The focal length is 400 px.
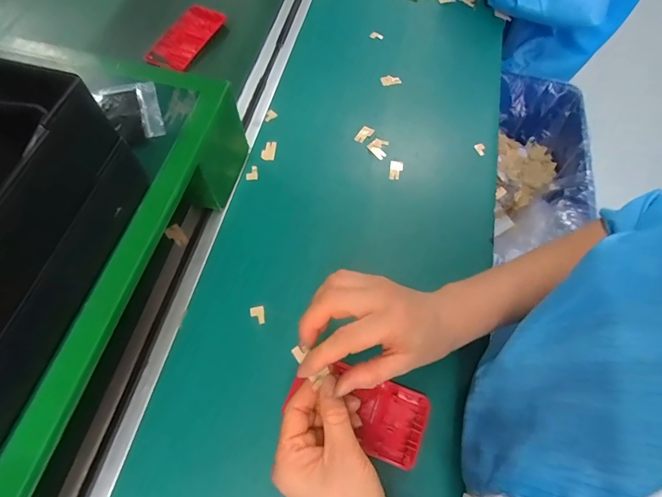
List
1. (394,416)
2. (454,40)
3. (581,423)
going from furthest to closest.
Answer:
(454,40)
(394,416)
(581,423)

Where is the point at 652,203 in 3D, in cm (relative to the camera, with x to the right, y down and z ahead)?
(26.9, -3.8, 31.2)

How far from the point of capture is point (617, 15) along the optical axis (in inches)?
26.26

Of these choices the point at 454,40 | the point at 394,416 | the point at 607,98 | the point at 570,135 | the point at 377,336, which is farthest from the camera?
the point at 607,98

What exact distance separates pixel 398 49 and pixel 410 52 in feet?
0.06

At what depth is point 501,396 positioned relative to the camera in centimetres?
29.0

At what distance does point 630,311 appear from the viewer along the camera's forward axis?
229 mm

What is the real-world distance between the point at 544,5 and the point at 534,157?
0.30 meters

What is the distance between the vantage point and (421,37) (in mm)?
572

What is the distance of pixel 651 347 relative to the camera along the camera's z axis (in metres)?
0.21

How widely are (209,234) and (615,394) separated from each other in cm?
38.0

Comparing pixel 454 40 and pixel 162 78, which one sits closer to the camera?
pixel 162 78

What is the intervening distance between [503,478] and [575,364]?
85 millimetres

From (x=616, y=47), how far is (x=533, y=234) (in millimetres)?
1242

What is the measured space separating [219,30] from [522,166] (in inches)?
23.50

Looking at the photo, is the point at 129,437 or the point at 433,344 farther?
the point at 129,437

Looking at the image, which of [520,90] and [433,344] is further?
[520,90]

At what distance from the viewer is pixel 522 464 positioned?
9.63 inches

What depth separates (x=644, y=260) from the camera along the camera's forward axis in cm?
22.3

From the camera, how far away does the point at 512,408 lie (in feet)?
0.91

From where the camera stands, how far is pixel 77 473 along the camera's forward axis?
35.5 centimetres

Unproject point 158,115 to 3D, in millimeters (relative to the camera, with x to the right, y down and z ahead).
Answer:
(-157, -123, 375)

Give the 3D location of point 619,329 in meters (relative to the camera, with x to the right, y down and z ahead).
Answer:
(0.176, 0.049, 0.232)
